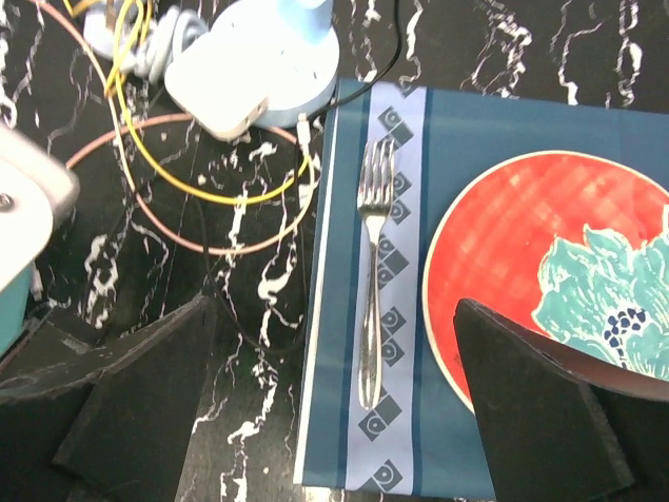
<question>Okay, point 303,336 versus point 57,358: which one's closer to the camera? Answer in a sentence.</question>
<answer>Point 57,358 is nearer.</answer>
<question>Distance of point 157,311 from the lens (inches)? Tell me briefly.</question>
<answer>11.9 inches.</answer>
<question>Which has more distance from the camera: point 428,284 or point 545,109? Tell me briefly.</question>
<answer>Point 545,109, I'd say.</answer>
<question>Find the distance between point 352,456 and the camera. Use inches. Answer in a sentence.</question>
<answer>That's 10.8 inches.</answer>
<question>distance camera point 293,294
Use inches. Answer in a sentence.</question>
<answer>I'd estimate 12.1 inches.</answer>
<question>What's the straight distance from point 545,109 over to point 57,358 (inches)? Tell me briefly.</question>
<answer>approx 14.7 inches</answer>
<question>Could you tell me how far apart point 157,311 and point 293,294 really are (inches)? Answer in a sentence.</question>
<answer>It's about 3.9 inches.</answer>
